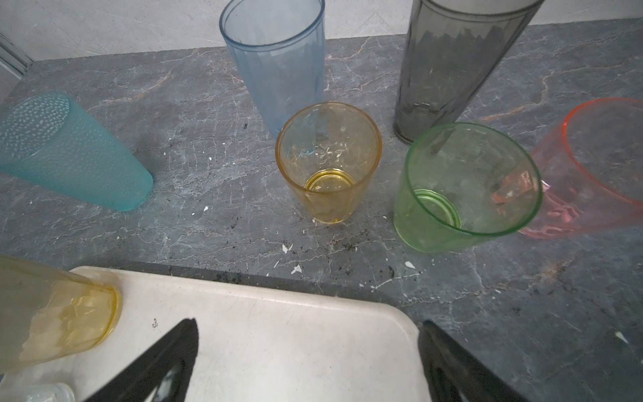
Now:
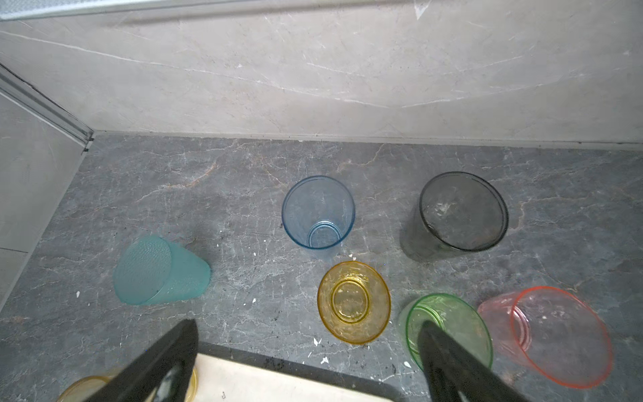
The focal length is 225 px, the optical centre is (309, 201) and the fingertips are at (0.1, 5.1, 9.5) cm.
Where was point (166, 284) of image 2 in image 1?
[51, 144]
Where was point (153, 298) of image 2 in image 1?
[30, 160]
